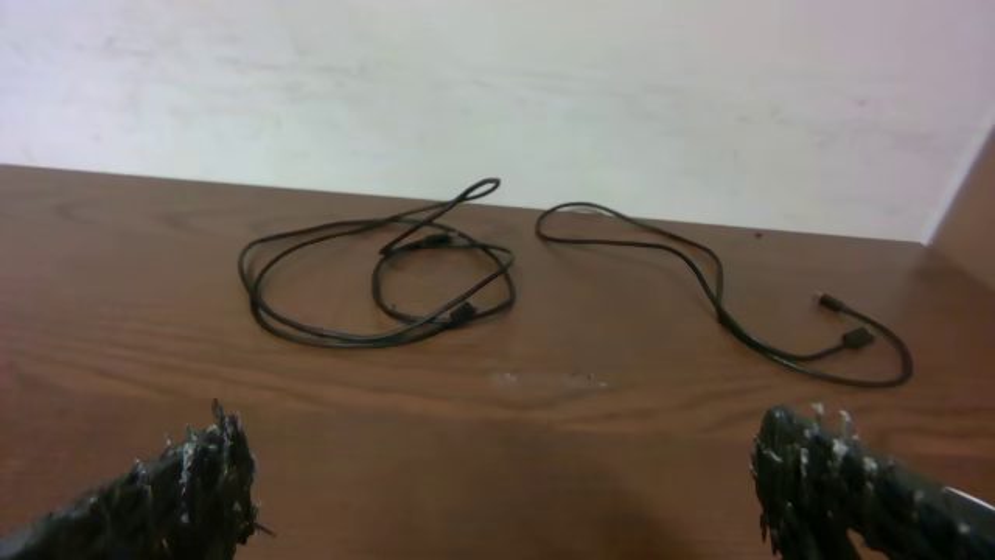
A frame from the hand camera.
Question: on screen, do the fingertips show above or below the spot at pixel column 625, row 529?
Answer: Above.

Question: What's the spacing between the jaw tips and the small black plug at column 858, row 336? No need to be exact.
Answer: 43cm.

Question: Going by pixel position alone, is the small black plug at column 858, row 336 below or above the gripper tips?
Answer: Above.

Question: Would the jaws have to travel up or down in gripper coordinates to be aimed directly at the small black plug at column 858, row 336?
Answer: Down.

